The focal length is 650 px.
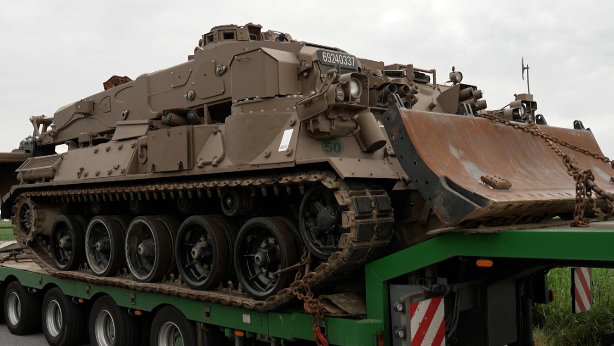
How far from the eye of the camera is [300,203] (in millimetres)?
6761

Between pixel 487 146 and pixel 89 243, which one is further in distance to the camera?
pixel 89 243

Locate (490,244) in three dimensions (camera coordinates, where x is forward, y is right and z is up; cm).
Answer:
(496, 141, -55)

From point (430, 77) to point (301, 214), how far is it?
14.8 ft

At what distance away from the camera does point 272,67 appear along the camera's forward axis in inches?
285

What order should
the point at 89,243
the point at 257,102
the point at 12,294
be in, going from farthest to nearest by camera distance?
the point at 12,294
the point at 89,243
the point at 257,102

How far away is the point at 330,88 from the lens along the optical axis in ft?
19.3

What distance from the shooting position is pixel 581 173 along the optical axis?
4.86 m

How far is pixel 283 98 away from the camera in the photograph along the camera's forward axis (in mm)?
7010

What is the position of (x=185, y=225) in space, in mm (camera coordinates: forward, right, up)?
(7610, -1419, -612)

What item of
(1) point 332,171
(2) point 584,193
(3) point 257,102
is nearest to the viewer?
(2) point 584,193

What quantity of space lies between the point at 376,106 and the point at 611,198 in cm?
331

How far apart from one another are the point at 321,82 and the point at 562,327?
4.55m

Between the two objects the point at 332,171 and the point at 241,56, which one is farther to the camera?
the point at 241,56

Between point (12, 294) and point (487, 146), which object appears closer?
point (487, 146)

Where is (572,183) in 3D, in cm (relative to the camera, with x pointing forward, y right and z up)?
(644, 265, -11)

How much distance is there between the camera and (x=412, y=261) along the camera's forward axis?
18.2 feet

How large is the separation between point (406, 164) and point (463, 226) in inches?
27.7

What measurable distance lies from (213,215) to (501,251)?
3.65 metres

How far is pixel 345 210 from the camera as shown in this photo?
5763mm

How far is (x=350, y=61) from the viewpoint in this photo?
7834 millimetres

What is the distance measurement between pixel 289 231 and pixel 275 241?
206 mm

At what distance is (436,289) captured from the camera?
5566 mm
